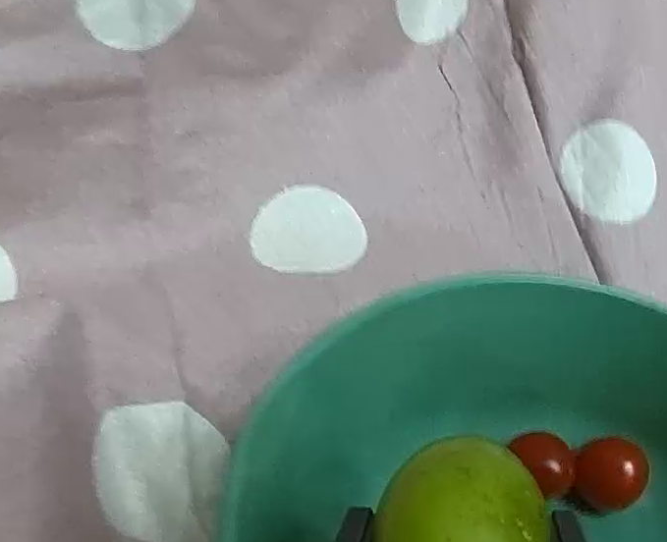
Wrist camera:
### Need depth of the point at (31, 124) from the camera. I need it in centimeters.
28.7

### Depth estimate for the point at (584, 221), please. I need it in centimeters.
35.2

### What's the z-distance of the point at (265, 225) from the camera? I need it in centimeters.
35.4

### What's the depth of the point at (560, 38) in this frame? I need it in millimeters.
369

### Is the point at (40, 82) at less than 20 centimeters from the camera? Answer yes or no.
No.

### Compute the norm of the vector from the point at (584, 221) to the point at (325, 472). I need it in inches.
9.8

